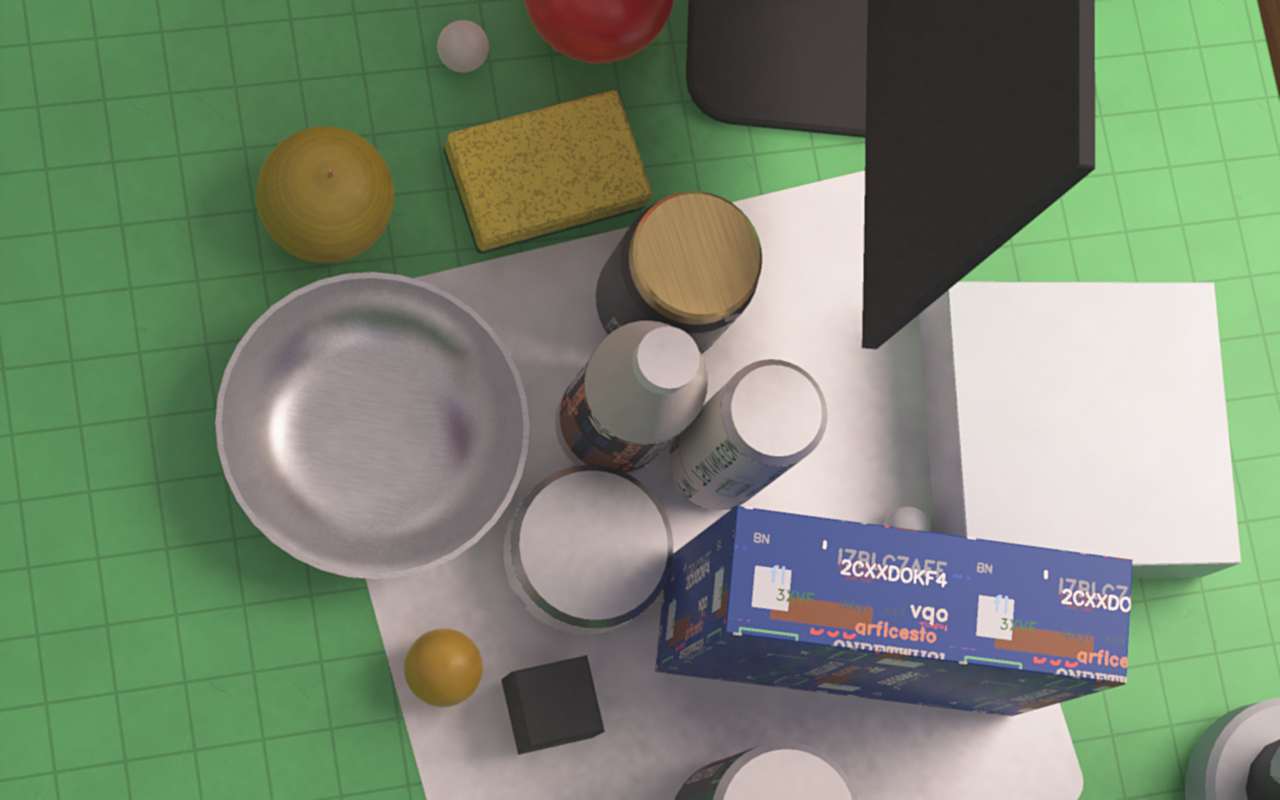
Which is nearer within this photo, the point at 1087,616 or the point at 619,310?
the point at 1087,616

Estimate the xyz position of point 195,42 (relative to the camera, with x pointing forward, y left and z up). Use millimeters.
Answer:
(1354, 236, 190)

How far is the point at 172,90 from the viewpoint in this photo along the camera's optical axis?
1346 millimetres

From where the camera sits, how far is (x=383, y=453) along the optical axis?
1.322 metres

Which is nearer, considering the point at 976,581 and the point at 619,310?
the point at 976,581

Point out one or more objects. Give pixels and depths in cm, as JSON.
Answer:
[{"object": "block", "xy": [552, 704], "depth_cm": 127.5}, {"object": "box", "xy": [893, 614], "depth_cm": 118.9}]

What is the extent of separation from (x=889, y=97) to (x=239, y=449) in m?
0.374

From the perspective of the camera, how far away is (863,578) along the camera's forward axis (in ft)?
3.904

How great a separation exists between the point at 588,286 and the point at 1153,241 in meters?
0.326

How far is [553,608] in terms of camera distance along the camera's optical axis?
1291 millimetres

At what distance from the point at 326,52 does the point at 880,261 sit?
32.3cm

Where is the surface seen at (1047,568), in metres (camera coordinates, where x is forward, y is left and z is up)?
(1.209, -0.193, -0.080)

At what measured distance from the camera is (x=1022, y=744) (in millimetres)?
1359

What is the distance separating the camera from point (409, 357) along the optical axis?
4.371 feet

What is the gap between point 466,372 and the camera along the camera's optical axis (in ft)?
4.356

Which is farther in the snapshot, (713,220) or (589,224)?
(589,224)

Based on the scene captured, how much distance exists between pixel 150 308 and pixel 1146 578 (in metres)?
0.554

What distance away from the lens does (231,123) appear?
134.8cm
